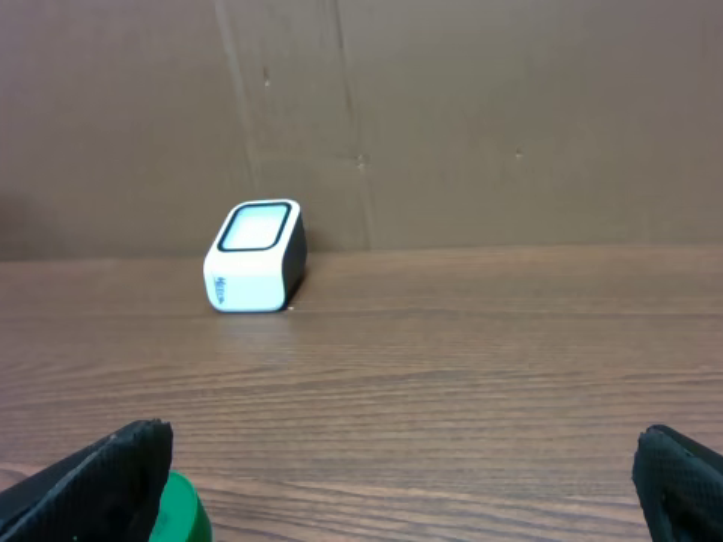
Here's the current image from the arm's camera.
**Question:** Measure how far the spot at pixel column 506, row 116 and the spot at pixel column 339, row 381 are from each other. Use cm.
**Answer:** approx. 34.8 cm

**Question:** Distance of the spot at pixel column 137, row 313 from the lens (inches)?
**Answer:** approx. 22.9 in

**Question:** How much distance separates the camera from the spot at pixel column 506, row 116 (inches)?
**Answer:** approx. 21.2 in

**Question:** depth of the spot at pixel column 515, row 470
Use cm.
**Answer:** approx. 30.2 cm

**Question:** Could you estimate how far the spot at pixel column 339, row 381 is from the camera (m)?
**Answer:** approx. 0.411 m

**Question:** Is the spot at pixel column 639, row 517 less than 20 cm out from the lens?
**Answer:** no

